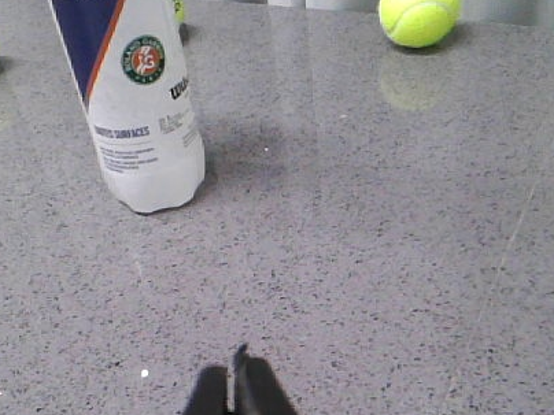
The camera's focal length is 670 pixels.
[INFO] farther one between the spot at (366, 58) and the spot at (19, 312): The spot at (366, 58)
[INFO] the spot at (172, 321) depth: 0.386 metres
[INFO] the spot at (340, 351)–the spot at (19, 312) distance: 0.196 metres
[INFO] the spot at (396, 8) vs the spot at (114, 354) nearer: The spot at (114, 354)
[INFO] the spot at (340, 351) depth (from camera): 0.359 metres
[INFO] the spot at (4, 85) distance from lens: 0.665 metres
